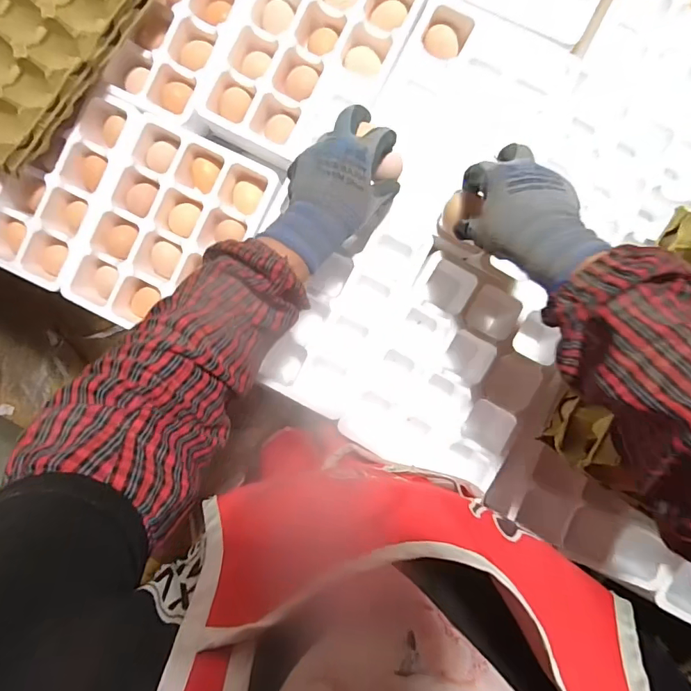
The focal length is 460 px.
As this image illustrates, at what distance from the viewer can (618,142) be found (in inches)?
20.42

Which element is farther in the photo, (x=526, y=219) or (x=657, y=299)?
(x=526, y=219)

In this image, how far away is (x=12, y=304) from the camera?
1258mm

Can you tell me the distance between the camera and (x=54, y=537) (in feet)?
0.690

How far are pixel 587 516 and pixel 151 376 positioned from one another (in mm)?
495

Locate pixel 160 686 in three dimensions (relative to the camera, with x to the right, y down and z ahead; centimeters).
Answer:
(-6.5, 11.9, 16.5)

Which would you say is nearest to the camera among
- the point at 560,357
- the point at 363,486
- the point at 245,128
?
the point at 363,486

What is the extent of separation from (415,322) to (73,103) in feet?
1.571

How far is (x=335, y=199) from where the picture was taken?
0.406 meters

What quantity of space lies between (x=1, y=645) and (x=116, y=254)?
1.591 ft

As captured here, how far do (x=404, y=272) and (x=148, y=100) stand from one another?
1.225 ft

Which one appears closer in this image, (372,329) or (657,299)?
(657,299)

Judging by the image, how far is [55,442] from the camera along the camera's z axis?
0.876 feet

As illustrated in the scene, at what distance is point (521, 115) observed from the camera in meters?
0.536

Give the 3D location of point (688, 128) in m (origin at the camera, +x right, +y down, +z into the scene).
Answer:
(0.379, -0.243, 0.520)

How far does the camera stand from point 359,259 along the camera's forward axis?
57.6 cm

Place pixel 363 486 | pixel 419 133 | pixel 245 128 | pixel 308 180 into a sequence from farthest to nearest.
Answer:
pixel 419 133, pixel 245 128, pixel 308 180, pixel 363 486

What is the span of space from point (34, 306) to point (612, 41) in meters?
1.474

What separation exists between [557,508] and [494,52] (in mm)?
540

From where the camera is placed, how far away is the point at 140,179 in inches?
21.29

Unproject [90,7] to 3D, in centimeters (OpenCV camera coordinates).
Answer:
(-28.1, -37.2, 45.3)

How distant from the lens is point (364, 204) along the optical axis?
419 mm
